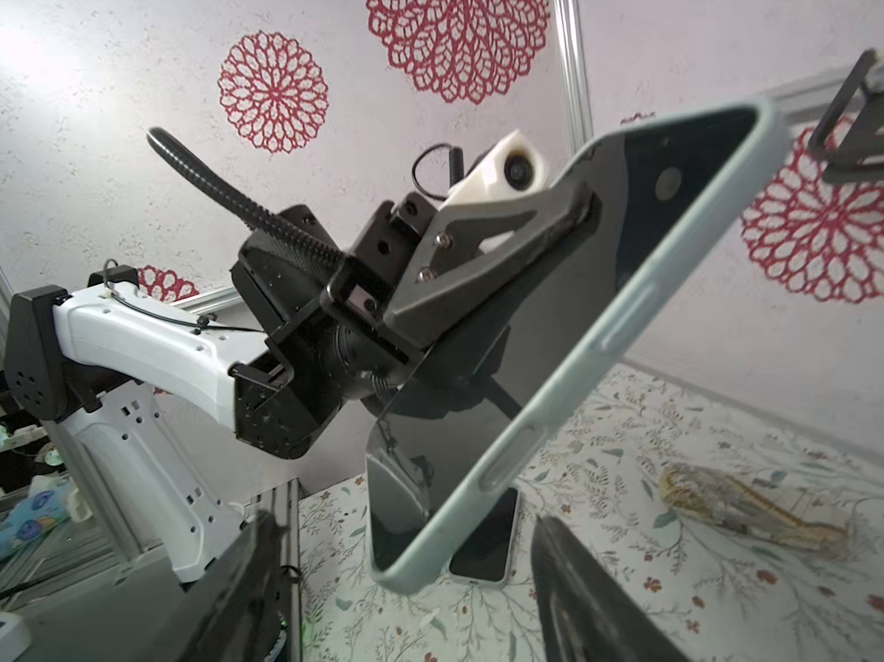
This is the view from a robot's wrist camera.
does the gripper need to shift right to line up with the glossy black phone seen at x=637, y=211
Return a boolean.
true

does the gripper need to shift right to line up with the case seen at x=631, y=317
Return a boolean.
true

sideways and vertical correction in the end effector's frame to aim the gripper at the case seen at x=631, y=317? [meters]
right by 0.052 meters and up by 0.048 meters

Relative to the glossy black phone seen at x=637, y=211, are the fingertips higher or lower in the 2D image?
lower

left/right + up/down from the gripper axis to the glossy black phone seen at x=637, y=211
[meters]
right by 0.062 meters and up by 0.065 meters

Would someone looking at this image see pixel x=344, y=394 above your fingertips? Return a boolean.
true

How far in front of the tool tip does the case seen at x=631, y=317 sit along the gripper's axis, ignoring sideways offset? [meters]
roughly 0.016 meters

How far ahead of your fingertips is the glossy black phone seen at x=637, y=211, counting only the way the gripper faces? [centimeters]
roughly 4.1 centimeters

